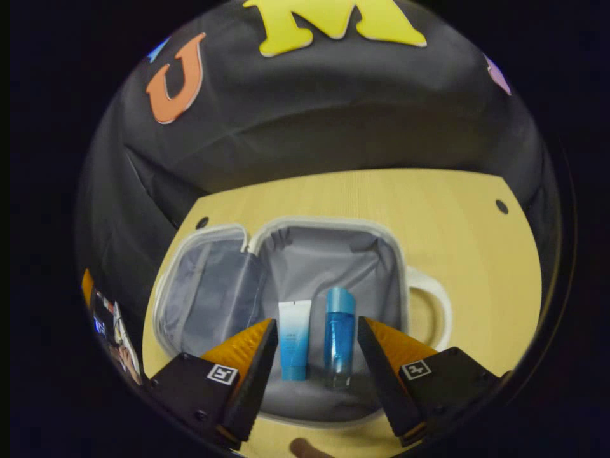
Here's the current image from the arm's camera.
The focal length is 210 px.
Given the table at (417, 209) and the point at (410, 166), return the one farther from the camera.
The point at (410, 166)
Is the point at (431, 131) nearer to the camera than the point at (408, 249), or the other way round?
The point at (408, 249)
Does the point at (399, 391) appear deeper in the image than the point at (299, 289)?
No
